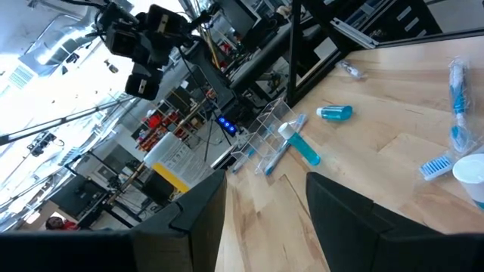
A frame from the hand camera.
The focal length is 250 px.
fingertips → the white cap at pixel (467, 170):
14.3 centimetres
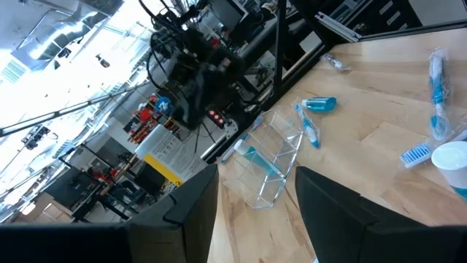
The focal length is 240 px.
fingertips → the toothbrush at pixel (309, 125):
27.6 centimetres
